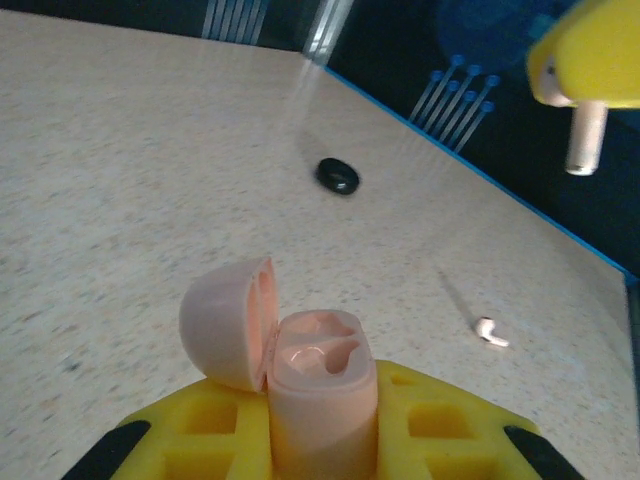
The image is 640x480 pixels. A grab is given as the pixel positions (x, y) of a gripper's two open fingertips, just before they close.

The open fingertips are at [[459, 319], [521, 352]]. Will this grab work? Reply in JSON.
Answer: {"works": true}

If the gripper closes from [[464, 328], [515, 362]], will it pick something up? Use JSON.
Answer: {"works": false, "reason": "slips"}

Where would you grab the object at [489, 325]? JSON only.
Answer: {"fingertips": [[481, 311], [482, 355]]}

